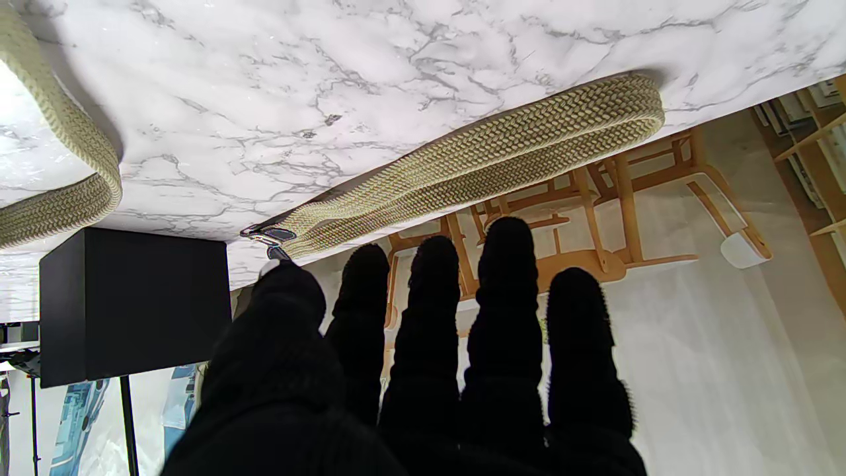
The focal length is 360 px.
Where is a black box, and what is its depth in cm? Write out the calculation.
Location: (133, 289)
Endpoints: (134, 233), (135, 372)
Size in the image = √((135 − 134)² + (372 − 233)²) = 139 px
True size ≈ 14.2 cm
Distance = focal length × true size ÷ size in the image = 360 × 14.2 ÷ 139 = 36.8 cm
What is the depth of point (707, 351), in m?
0.483
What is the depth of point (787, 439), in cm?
43.2
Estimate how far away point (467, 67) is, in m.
0.216
